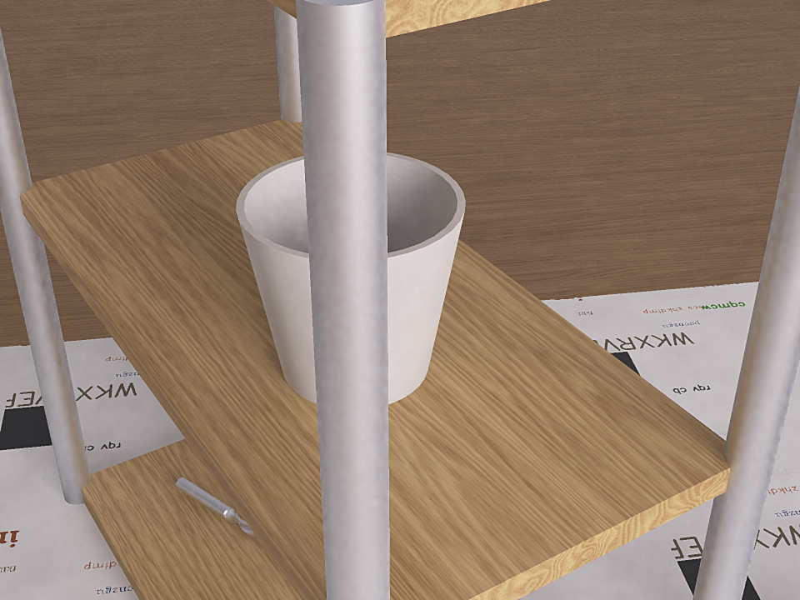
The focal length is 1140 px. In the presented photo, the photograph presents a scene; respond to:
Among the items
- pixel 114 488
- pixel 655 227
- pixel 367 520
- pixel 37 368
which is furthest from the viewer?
pixel 655 227

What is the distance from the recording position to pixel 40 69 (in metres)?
3.280

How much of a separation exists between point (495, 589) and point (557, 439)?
0.078 meters

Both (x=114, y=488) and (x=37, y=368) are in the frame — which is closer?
(x=37, y=368)

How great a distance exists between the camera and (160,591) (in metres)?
0.642

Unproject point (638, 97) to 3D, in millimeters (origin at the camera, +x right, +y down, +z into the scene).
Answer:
(653, -555, 3119)

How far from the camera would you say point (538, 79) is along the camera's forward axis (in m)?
3.219

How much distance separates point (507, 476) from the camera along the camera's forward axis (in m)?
0.417

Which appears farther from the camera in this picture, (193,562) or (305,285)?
(193,562)

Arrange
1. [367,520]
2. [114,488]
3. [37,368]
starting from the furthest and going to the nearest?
[114,488] > [37,368] > [367,520]

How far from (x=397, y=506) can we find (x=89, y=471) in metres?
0.368

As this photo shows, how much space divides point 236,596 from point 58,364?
16.8cm

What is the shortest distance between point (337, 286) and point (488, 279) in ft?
0.881

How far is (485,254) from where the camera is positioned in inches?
95.81

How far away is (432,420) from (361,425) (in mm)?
158

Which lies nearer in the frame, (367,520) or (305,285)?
(367,520)

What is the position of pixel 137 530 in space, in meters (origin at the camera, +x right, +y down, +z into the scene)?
(-0.156, 0.138, 0.681)

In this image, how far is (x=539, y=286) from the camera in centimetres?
233.1

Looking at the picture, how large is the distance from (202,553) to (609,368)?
305 mm

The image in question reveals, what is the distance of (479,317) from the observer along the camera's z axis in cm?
50.2

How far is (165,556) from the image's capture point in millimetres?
664

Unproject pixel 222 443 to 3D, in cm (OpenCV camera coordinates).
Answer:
(-6.7, 5.4, 43.2)

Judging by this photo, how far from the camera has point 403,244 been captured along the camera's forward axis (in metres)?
0.473
